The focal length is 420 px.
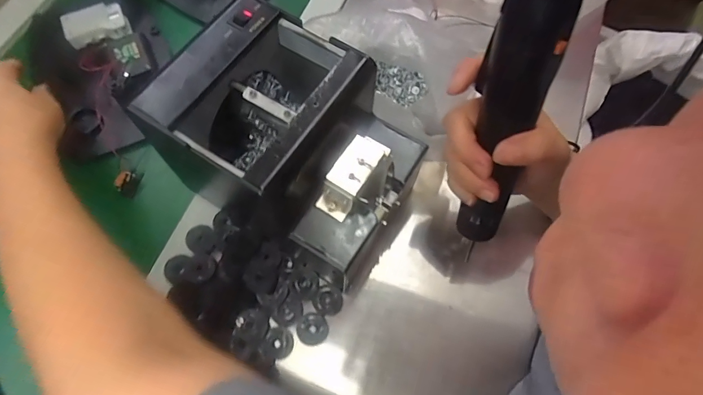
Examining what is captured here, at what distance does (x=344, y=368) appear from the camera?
0.689 metres

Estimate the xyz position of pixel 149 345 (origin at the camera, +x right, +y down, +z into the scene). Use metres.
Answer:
(-0.112, 0.082, 0.229)

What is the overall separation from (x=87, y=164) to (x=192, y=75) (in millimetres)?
192

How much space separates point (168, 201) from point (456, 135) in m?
0.296

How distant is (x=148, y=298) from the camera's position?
0.269 m

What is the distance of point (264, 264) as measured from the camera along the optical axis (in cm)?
36.7

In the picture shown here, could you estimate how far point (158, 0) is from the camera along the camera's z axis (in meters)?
0.506

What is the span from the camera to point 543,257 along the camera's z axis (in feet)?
0.335

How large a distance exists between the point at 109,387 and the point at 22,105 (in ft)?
0.846

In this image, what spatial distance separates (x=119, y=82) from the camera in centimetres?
43.9

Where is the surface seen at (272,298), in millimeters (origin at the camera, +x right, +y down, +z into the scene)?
(-68, 87, 358)

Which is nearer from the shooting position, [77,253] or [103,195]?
[77,253]

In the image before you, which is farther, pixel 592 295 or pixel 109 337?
pixel 109 337

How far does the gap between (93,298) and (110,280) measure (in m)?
0.019

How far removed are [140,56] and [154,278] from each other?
245 millimetres

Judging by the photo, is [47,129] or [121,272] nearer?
[121,272]

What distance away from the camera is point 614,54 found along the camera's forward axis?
0.548 m

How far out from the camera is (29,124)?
1.069 ft

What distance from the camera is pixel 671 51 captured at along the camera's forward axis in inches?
20.90

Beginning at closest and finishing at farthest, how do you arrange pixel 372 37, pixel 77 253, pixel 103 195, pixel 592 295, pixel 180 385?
pixel 592 295, pixel 180 385, pixel 77 253, pixel 372 37, pixel 103 195

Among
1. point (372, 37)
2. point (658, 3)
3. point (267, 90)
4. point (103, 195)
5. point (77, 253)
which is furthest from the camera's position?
point (658, 3)

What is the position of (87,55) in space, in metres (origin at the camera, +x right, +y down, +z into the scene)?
(-0.287, -0.154, 0.452)
